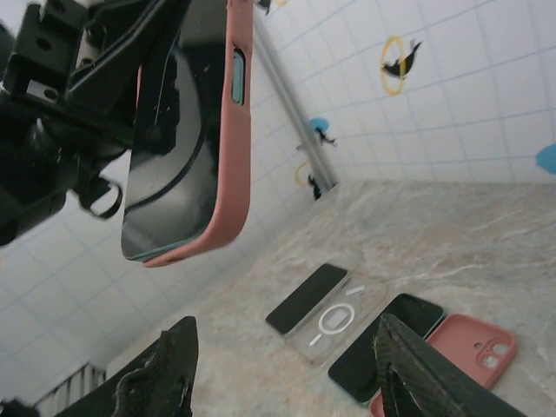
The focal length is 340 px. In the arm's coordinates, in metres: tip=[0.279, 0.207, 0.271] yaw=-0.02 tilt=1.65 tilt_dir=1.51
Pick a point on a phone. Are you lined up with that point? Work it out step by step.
Phone: at (169, 139)
Where the gripper would land, going straight down: below the image
Offset right in the image ≈ -0.016 m
Offset up in the image ≈ 0.048 m
Image right, in the arm's axes = (cos(yaw), sin(yaw)) = (cos(-0.02), sin(-0.02)) = (1.000, -0.020)
Image up, in the arm's axes = (-sin(yaw), cos(yaw)) = (0.020, 1.000)
Move = offset right · image right + offset up · image up = -0.016 · (1.000, -0.020) + 0.048 · (0.020, 1.000) = (-0.015, 0.048) m
Goal = tip + move = (0.279, 0.207) + (-0.015, 0.048) = (0.264, 0.255) m
Distance to move = √((-0.015)² + 0.048²) = 0.050 m
Lined up (within 0.02 m)? 0.050 ≥ 0.02, so no
